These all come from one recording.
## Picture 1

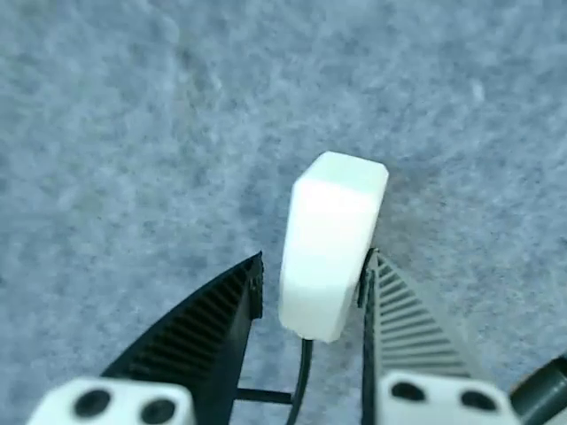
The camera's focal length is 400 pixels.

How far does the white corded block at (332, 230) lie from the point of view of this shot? Approximately 0.106 metres.
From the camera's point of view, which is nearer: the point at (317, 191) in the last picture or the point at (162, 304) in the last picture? The point at (317, 191) in the last picture.
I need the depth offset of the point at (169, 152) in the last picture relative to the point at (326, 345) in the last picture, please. Approximately -0.039 metres.
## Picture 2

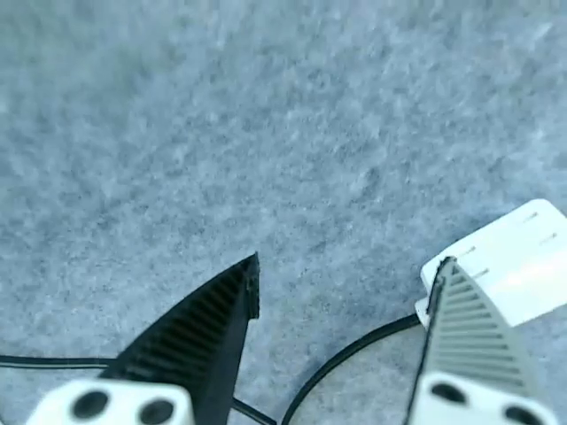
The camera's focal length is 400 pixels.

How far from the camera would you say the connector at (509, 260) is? Approximately 0.125 metres.
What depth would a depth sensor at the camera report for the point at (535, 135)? Approximately 0.129 metres.
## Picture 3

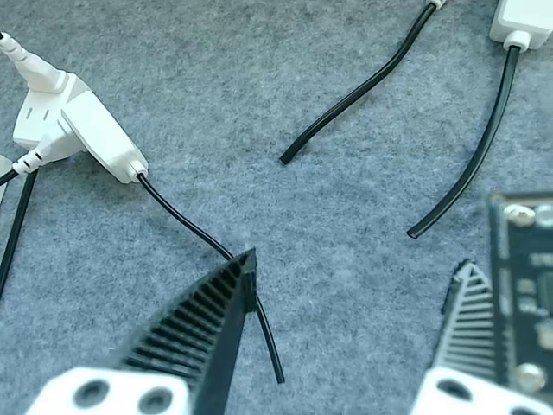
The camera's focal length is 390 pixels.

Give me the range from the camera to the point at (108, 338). Approximately 0.197 metres.
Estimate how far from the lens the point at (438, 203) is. Approximately 0.202 metres.
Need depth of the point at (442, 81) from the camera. Approximately 0.234 metres.
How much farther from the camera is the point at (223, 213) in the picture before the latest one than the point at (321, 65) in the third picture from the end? 0.036 metres.
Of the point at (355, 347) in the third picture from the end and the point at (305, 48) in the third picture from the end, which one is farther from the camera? The point at (355, 347) in the third picture from the end.
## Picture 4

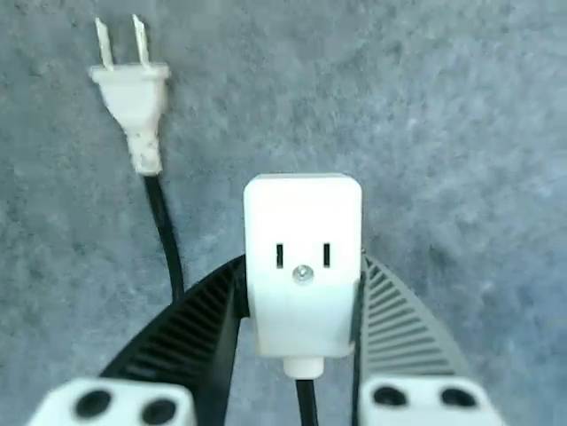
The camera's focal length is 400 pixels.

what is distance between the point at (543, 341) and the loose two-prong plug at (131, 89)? Approximately 0.183 metres.
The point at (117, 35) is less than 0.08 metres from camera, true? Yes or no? No.
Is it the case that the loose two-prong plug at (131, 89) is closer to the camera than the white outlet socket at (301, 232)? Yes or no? No.
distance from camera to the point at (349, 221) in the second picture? Approximately 0.142 metres.
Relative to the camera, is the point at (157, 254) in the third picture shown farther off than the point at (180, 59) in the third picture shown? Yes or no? No.
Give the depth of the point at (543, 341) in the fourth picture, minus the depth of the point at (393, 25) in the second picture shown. 0.045 metres.
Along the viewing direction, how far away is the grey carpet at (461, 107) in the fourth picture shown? Approximately 0.135 metres.
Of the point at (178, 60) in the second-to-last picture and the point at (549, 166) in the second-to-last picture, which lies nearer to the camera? The point at (549, 166) in the second-to-last picture.
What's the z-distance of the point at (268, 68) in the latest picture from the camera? Approximately 0.137 metres.
